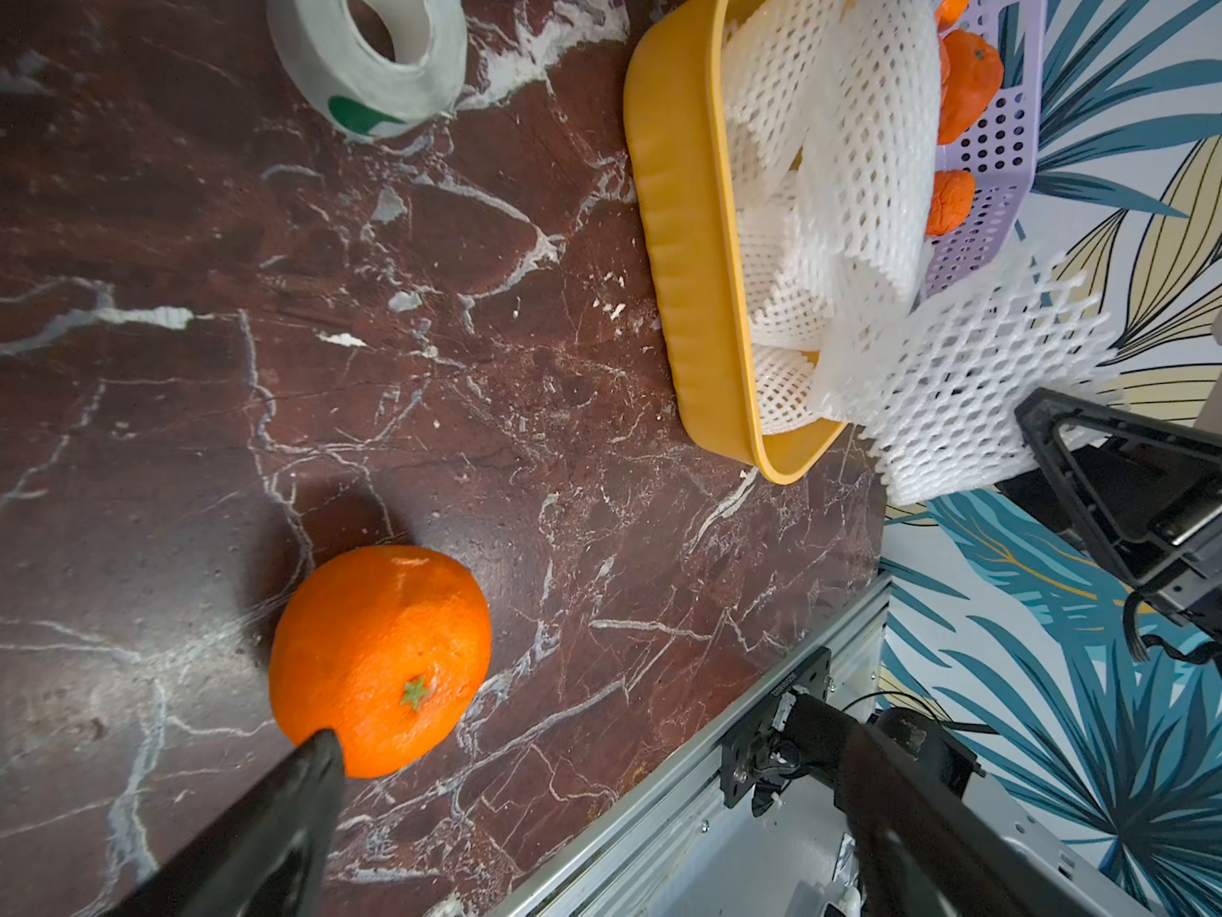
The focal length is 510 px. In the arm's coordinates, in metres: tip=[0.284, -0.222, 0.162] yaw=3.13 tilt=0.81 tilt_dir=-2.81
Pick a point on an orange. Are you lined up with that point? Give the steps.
Orange: at (382, 641)
Where the gripper would land, going straight down: (356, 560)
Offset right in the picture ≈ -0.001 m
Offset up in the picture ≈ -0.019 m
Picture right, in the arm's axes = (cos(yaw), sin(yaw)) = (cos(3.13), sin(3.13)) = (-1.000, 0.012)
Picture up, in the arm's axes = (-sin(yaw), cos(yaw)) = (-0.012, -1.000)
Move = offset right · picture right + offset up · picture up = -0.001 · (-1.000, 0.012) + (-0.019) · (-0.012, -1.000) = (0.001, 0.019) m
New position = tip + move = (0.284, -0.222) + (0.001, 0.019) = (0.285, -0.203) m
Distance to move = √(0.001² + 0.019²) = 0.019 m
Lined up (within 0.02 m)? 0.019 < 0.02, so yes
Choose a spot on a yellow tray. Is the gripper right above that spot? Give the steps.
Yellow tray: at (672, 84)
Where the gripper would land, going straight down: (356, 560)
Offset right in the picture ≈ 0.144 m
Offset up in the picture ≈ 0.168 m
Picture right, in the arm's axes = (cos(yaw), sin(yaw)) = (cos(3.13), sin(3.13)) = (-1.000, 0.012)
Picture up, in the arm's axes = (-sin(yaw), cos(yaw)) = (-0.012, -1.000)
Move = offset right · picture right + offset up · picture up = 0.144 · (-1.000, 0.012) + 0.168 · (-0.012, -1.000) = (-0.146, -0.166) m
New position = tip + move = (0.284, -0.222) + (-0.146, -0.166) = (0.138, -0.388) m
Distance to move = √((-0.146)² + (-0.166)²) = 0.221 m
Lined up (within 0.02 m)? 0.221 ≥ 0.02, so no
